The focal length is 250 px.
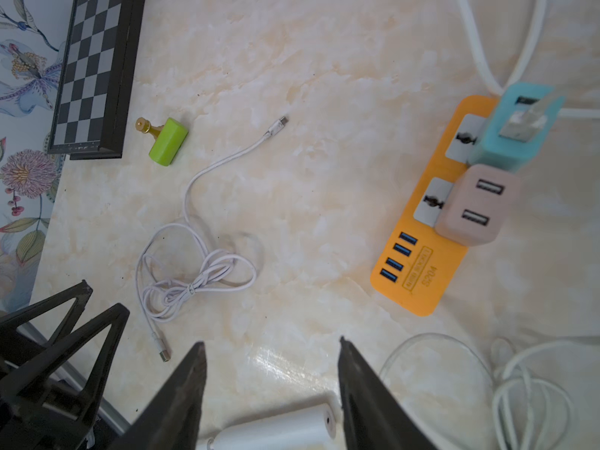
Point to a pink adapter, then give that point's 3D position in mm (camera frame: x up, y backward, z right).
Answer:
(474,206), at (11, -162, 102)

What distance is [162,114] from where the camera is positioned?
358mm

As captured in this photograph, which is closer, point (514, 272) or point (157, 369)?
point (514, 272)

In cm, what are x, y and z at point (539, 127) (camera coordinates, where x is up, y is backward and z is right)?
(4.7, -14.1, 12.1)

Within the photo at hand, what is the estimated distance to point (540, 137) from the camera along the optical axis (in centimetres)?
15.2

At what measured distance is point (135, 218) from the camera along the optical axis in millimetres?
359

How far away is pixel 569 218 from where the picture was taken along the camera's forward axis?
20.6 cm

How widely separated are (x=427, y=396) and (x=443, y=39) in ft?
0.955

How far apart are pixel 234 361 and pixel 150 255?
0.179 meters

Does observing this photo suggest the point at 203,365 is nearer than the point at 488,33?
Yes

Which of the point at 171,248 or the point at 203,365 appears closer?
the point at 203,365

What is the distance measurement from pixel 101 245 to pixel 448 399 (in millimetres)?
486

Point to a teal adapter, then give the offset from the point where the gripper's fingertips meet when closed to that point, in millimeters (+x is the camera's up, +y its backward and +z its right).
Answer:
(501, 149), offset (89, -64, 128)

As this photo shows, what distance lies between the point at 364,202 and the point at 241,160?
0.154m

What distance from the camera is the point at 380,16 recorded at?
0.854 feet

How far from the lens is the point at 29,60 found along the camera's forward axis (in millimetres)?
408

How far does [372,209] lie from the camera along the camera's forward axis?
9.80 inches

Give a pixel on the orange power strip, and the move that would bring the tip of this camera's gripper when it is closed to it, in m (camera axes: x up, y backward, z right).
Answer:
(423, 248), offset (0.031, -0.109, 0.103)

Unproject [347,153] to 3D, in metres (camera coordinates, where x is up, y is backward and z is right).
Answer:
(0.068, -0.261, 0.047)

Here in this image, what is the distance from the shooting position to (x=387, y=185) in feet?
0.806

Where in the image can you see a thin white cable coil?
(189, 280)
